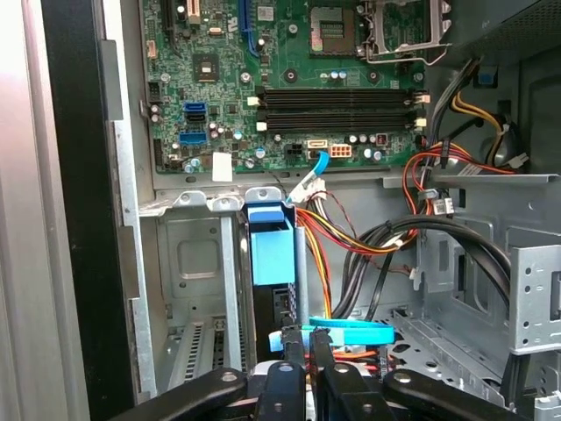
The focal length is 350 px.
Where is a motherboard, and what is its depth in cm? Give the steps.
Position in the image: (266, 82)
Opposite edges: (147, 87), (423, 82)
Size in pixels = √((423 - 147)² + (87 - 82)²) = 276 px
Physical size ≈ 24.3 cm
Distance from the camera = focal length × physical size / size in pixels = 350 × 24.3 / 276 = 30.8 cm
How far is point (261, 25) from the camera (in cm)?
29.4
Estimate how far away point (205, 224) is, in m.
0.318
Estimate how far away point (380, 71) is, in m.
0.312
